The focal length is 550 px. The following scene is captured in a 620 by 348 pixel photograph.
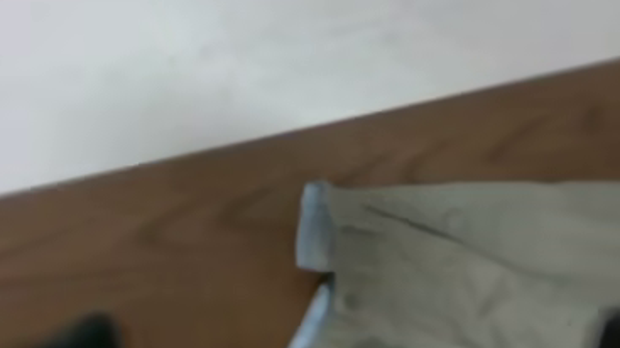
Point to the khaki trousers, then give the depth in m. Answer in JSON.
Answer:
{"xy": [541, 286], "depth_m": 0.539}

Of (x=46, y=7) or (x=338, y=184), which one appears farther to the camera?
(x=338, y=184)

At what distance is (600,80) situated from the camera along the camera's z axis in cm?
70.2

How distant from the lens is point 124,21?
0.523 metres

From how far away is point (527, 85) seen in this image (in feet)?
2.316

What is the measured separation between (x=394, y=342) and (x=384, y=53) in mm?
313

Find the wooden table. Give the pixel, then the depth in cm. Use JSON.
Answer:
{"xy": [154, 237], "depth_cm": 60.9}

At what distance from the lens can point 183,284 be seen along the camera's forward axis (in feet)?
1.876

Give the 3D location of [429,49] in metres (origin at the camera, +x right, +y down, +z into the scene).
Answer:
(0.142, -0.147, 0.633)

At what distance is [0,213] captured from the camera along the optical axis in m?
0.644

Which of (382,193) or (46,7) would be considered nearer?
(46,7)

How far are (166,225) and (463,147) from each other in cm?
35.3

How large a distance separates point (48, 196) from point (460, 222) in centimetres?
46.5

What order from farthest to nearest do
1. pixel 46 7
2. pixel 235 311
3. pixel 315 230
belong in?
pixel 315 230
pixel 235 311
pixel 46 7

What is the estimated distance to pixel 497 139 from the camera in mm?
656

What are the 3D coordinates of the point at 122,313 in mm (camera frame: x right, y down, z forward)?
(-181, 135, 559)

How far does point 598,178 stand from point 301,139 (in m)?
0.355

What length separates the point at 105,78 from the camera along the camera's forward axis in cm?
56.8

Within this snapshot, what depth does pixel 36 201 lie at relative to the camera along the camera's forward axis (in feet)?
2.134
